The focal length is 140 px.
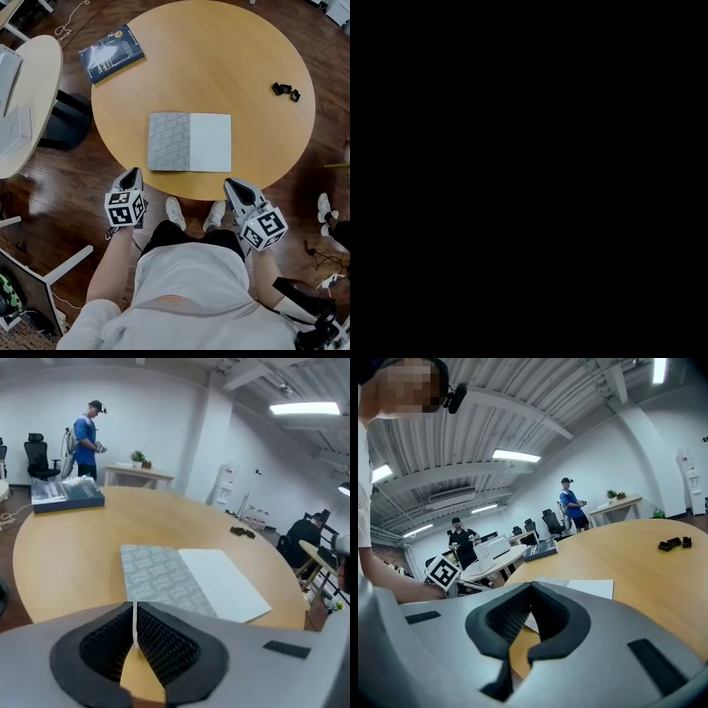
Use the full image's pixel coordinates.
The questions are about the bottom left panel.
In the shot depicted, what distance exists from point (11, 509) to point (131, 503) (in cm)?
247.5

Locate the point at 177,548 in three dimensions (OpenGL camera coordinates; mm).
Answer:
(7, -42, -386)

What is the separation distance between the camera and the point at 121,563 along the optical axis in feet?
0.903

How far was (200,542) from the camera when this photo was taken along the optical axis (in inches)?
18.25

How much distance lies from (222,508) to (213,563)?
10.337 feet

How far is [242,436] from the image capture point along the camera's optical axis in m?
2.930

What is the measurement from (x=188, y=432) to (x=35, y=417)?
310.4 centimetres

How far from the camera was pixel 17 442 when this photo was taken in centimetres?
150.0

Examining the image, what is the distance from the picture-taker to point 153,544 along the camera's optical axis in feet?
1.205

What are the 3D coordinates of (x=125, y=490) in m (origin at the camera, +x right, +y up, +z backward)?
(-0.280, 0.249, -0.772)

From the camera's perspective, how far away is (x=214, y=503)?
10.619 ft

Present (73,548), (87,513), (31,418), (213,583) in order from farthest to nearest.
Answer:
1. (31,418)
2. (87,513)
3. (213,583)
4. (73,548)

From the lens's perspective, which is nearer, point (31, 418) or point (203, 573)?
point (203, 573)

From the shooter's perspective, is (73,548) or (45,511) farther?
(45,511)

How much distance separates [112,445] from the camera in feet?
7.611

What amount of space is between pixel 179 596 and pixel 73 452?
2327 millimetres

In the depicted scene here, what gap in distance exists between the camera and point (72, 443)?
4.813 feet
